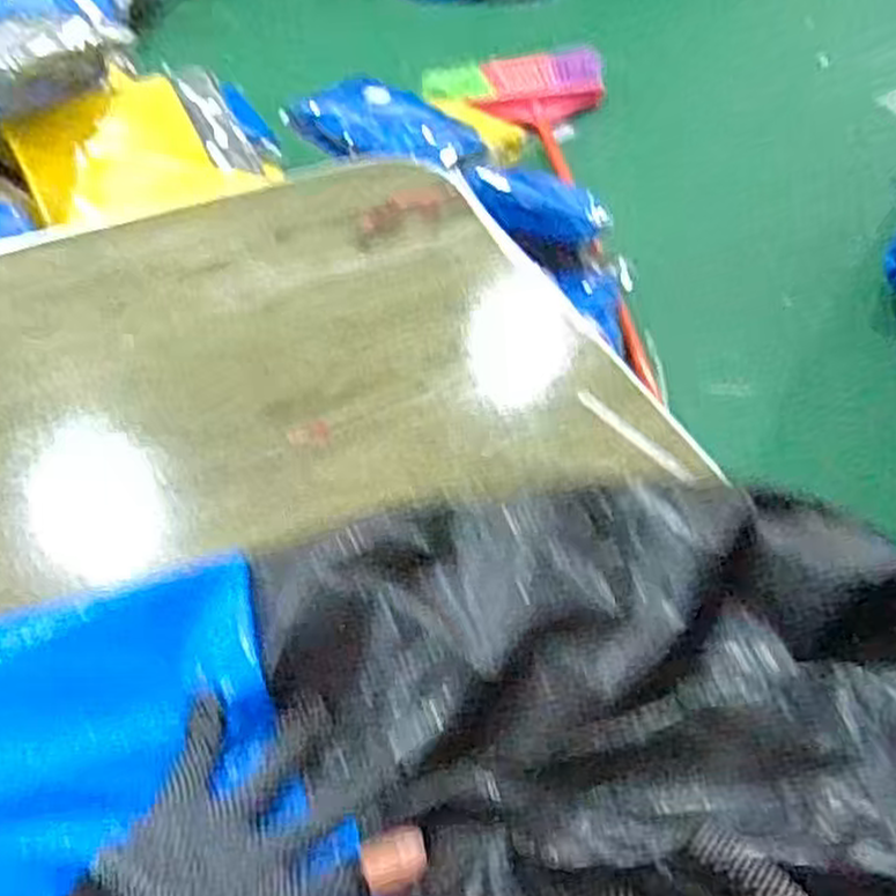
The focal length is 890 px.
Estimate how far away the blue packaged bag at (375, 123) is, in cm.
131.3
